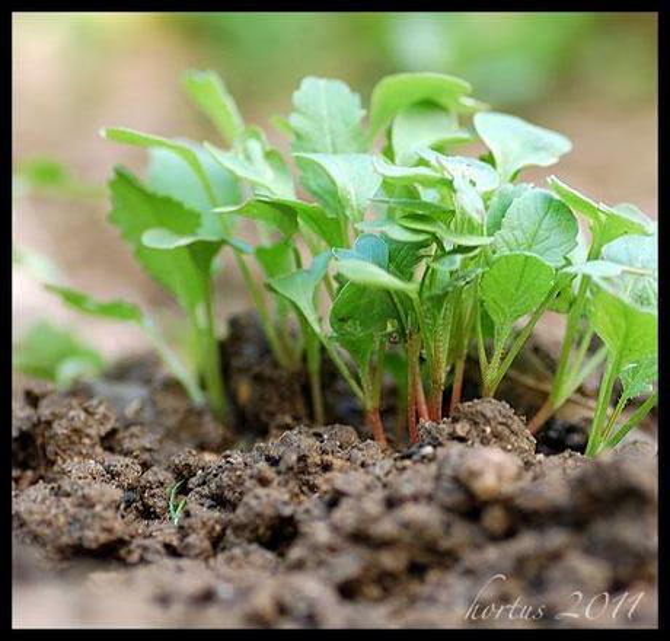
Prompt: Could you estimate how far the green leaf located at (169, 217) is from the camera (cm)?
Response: 28.7 cm from the camera.

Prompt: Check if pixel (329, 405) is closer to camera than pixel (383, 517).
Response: No.

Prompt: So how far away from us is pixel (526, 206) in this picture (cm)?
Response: Roughly 23.4 cm.

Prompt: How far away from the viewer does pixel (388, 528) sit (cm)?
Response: It's 20.2 cm away.

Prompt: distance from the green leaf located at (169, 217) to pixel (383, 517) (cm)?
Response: I'd say 10.2 cm.

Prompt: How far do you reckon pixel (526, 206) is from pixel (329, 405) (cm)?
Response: ~7.1 cm

